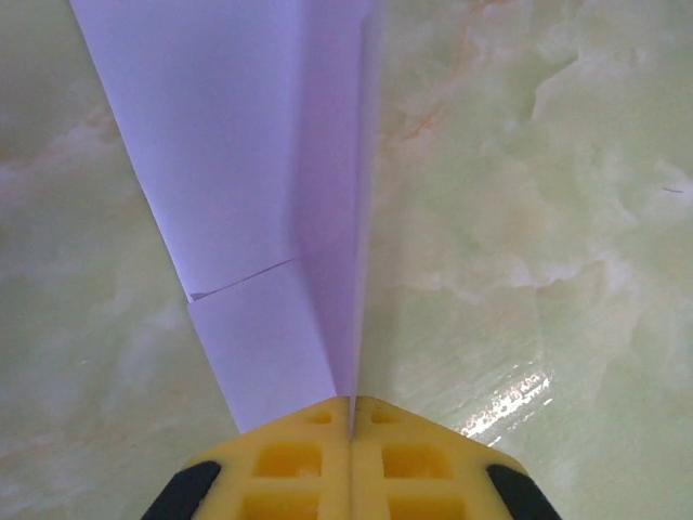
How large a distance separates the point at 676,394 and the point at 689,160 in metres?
0.071

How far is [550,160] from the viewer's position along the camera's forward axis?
124mm

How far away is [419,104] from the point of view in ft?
0.393

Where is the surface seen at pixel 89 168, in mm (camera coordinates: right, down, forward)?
(-64, -23, 105)

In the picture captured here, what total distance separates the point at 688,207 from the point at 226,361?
142 mm

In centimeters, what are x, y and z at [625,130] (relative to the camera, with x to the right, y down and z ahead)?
(8.5, -4.0, 12.9)

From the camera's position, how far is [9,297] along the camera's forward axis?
99 millimetres

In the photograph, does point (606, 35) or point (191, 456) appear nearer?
point (191, 456)

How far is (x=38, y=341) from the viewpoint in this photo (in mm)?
99

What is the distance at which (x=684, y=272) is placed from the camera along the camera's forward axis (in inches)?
4.97

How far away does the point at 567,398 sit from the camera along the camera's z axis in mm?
116

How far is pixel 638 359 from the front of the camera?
0.121m

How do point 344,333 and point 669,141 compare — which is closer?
point 344,333

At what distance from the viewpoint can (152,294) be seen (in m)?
0.104

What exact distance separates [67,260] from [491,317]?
10.9 cm

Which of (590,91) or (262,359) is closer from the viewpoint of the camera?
(262,359)

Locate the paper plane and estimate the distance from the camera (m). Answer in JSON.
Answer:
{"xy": [259, 216], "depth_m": 0.109}

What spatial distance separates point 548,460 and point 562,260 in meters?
0.055
